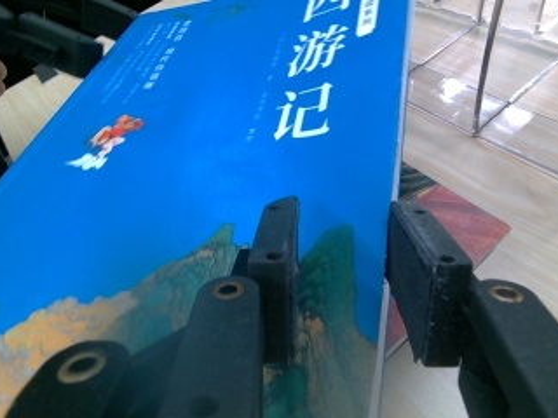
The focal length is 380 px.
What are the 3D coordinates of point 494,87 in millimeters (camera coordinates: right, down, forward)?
(158, -89, 264)

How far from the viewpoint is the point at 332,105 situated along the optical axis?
0.14 metres

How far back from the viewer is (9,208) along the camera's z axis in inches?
6.71

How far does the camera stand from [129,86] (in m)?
0.20

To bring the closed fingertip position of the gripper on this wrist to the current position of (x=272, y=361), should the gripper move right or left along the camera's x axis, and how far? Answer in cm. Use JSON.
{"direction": "left", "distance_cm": 1.9}

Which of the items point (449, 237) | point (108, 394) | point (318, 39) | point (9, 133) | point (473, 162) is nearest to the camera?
point (108, 394)

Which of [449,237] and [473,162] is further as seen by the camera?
[473,162]

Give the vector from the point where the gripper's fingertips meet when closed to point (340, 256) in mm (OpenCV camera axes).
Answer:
(-3, 6, -18)

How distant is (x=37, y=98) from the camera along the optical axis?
1.430 feet

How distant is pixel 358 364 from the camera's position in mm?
79

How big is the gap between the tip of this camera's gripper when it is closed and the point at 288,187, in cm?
2.0

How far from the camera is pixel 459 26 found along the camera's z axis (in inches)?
12.45

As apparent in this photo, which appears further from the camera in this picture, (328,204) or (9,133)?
(9,133)

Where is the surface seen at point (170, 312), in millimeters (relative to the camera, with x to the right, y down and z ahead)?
(-28, 27, 101)

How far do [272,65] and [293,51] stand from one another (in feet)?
0.04

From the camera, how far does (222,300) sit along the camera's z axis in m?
0.06

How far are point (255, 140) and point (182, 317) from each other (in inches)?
2.76

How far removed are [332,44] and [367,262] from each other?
114mm

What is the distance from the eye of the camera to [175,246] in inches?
4.59

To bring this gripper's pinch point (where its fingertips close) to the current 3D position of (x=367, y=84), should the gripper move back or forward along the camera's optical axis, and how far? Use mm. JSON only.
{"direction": "forward", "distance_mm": 25}

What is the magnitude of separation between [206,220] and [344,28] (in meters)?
0.11

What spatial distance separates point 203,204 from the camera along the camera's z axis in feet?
0.41

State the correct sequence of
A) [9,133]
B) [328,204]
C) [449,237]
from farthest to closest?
1. [9,133]
2. [328,204]
3. [449,237]

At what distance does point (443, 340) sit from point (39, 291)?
118 millimetres

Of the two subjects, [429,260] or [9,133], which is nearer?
[429,260]

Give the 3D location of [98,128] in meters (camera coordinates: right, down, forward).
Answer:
(-0.085, -0.038, 0.186)

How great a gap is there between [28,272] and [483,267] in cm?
20.1
